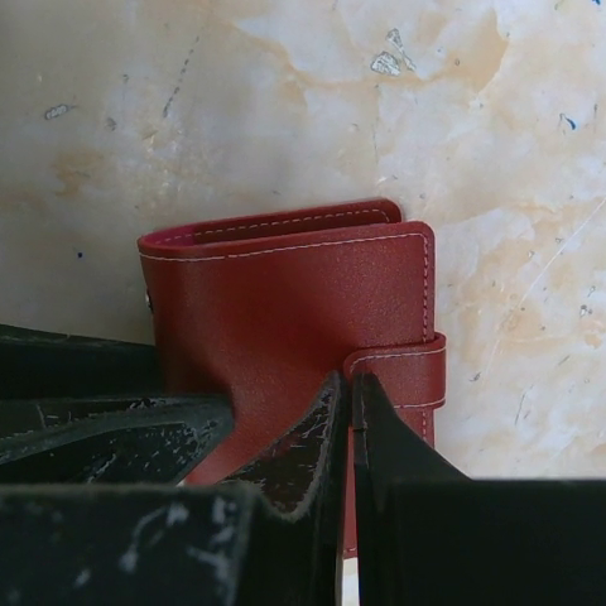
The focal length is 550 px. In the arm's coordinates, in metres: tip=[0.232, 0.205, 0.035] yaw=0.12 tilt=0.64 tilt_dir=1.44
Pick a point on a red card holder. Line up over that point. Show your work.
Red card holder: at (292, 293)
Where the gripper would land: (342, 353)
Error right in the image ~ -0.016 m
Error up in the image ~ 0.024 m
Image right, in the arm's axes = (cos(yaw), sin(yaw)) = (cos(0.12), sin(0.12)) = (0.993, 0.120)
Image up, in the arm's axes = (-sin(yaw), cos(yaw)) = (-0.120, 0.993)
Move = error right * image right + error up * image up = -0.016 * (0.993, 0.120) + 0.024 * (-0.120, 0.993) = (-0.019, 0.022) m
Goal = tip + move = (0.232, 0.205) + (-0.019, 0.022) = (0.213, 0.227) m
Distance to move = sqrt((-0.019)**2 + 0.022**2) = 0.029 m
Already lined up (within 0.02 m)? 0.029 >= 0.02, so no
